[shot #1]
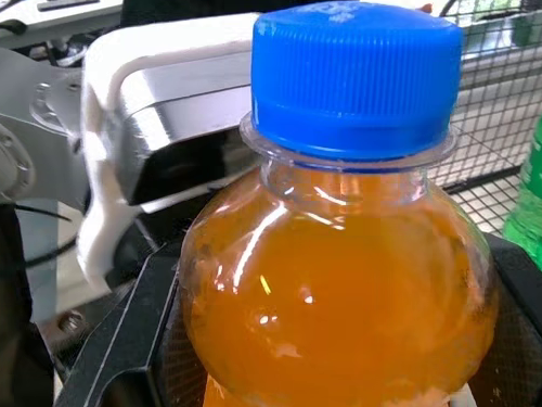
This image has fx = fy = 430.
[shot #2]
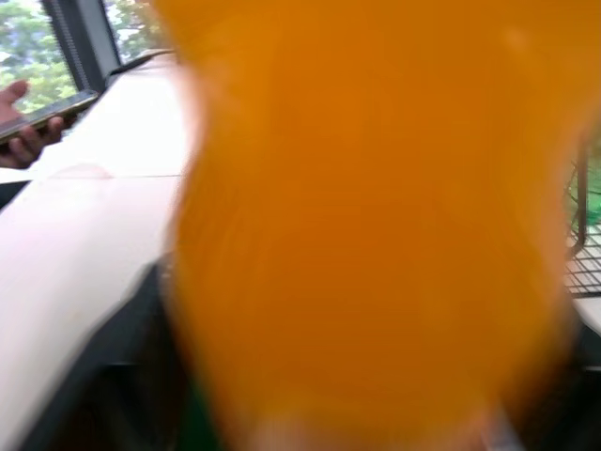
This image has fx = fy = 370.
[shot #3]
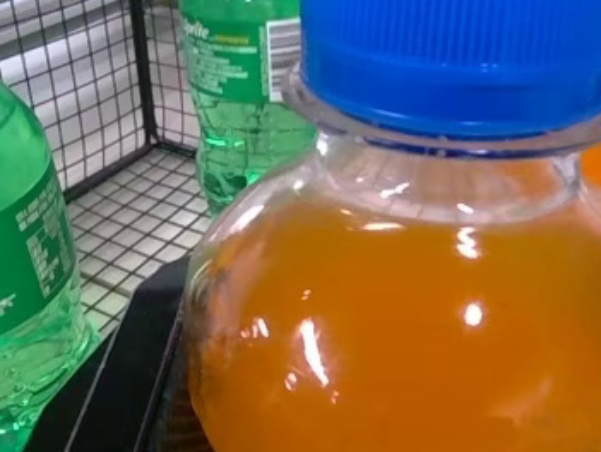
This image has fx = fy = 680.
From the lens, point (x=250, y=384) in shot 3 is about 2.5 inches away.
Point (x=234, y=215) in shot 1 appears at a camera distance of 2.7 inches.
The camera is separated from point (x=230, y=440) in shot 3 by 2.6 inches.
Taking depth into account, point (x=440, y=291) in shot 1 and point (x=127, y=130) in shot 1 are 2.6 inches apart.
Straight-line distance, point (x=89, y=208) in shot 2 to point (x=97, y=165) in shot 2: 2.9 inches.
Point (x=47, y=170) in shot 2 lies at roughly 14.2 inches from the camera.
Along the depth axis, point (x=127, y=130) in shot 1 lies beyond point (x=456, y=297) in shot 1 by 0.9 inches.
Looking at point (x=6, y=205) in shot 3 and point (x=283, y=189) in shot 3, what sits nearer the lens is point (x=283, y=189) in shot 3.
